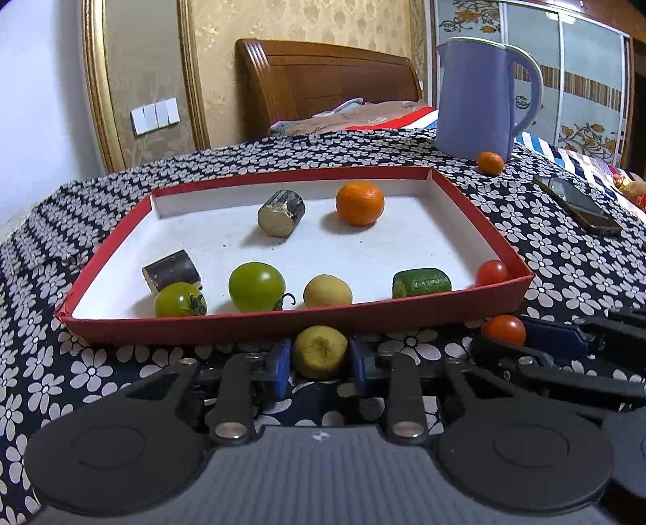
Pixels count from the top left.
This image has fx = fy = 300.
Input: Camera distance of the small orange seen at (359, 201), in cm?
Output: 25.6 cm
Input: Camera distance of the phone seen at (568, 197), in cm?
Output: 31.8 cm
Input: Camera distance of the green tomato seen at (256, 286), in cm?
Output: 17.7 cm
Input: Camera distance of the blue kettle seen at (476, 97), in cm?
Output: 41.1 cm
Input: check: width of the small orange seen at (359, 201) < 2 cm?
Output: no
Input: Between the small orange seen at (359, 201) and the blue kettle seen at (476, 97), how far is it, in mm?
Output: 371 mm
